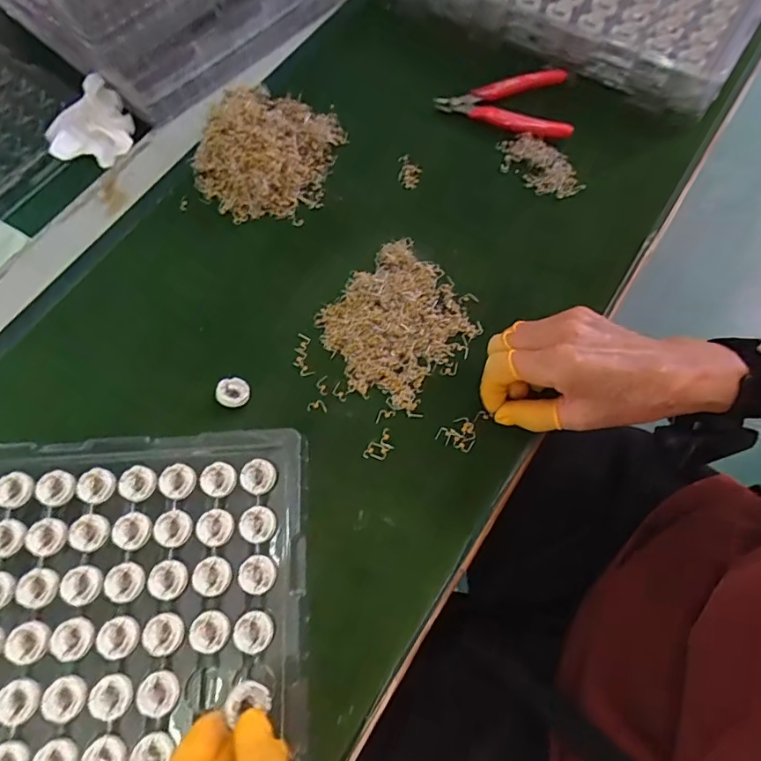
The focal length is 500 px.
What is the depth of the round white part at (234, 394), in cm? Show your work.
Edges: (214, 393), (250, 393)
True size across the line of sight ≈ 2.7 cm
Size in the image = 250 − 214 = 36 px
Distance = focal length × true size ÷ size in the image = 500 × 2.7 ÷ 36 = 37.5 cm
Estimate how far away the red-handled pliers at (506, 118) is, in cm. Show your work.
Edges: (437, 98), (560, 84)
True size across the line of sight ≈ 11.3 cm
Size in the image = √((560 − 437)² + (98 − 84)²) = 124 px
Distance = focal length × true size ÷ size in the image = 500 × 11.3 ÷ 124 = 45.6 cm
